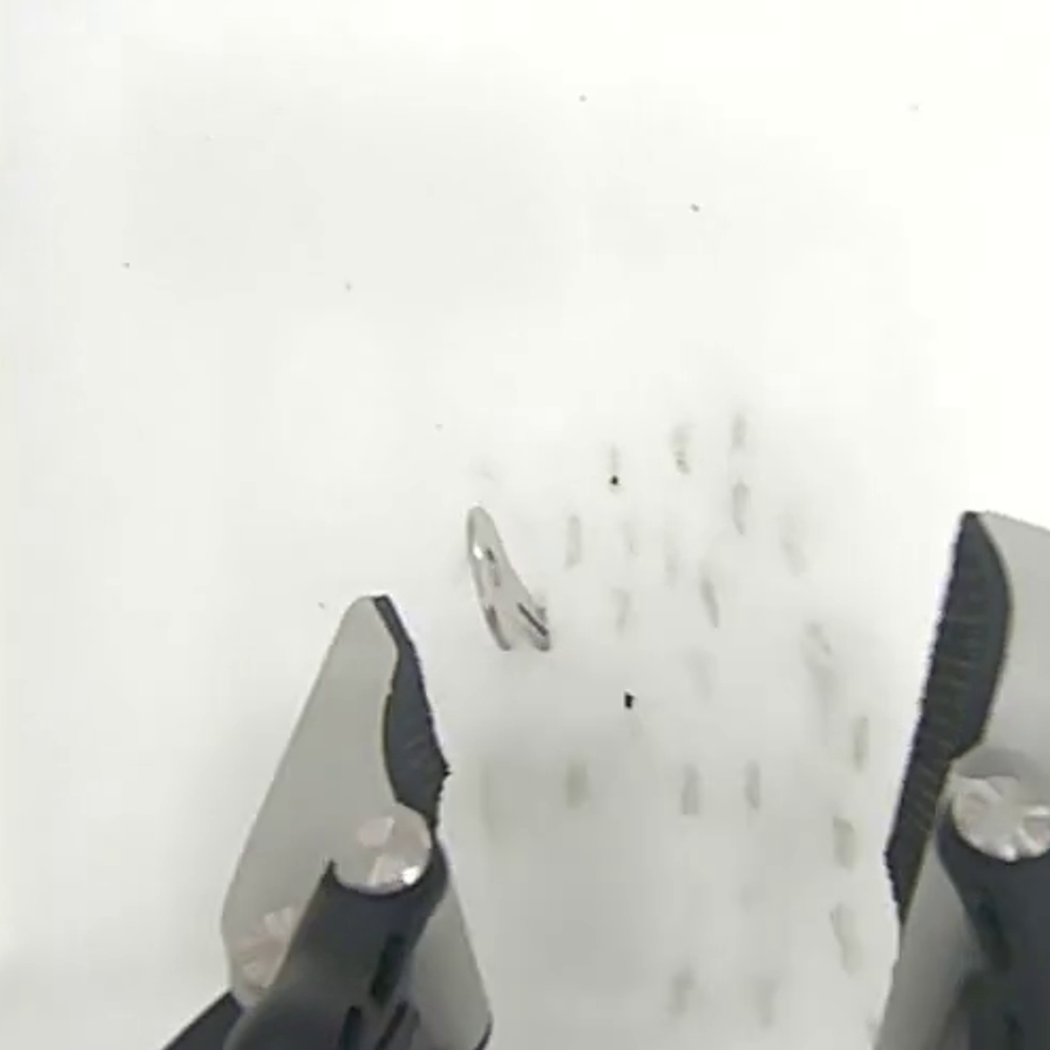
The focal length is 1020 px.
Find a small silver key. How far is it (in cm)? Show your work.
Pixel: (501, 582)
Edge pixels: (465, 530), (535, 649)
Span in pixels = sqrt((535 - 465)^2 + (649 - 530)^2) = 138 px
Real span: about 2.2 cm
Distance = focal length * real span / span in pixels = 1020 * 2.2 / 138 = 16.3 cm
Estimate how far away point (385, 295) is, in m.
0.166
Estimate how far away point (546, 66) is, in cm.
17.4
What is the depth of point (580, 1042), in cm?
14.8
